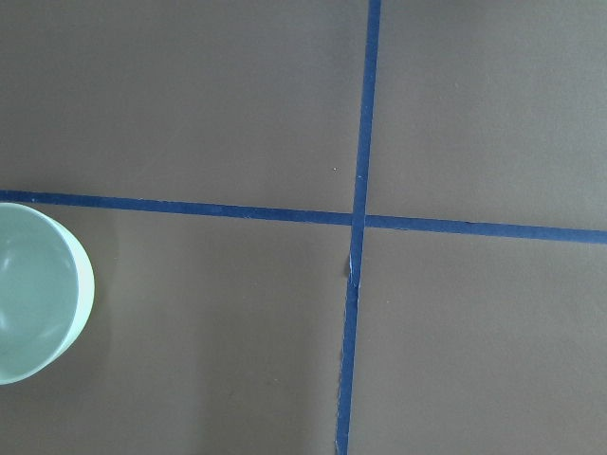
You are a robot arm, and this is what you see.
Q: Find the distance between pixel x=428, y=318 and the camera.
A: 0.351 m
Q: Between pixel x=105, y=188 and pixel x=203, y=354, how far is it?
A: 0.168 m
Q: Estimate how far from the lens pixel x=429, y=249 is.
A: 0.354 m
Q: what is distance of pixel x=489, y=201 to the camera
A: 0.352 m
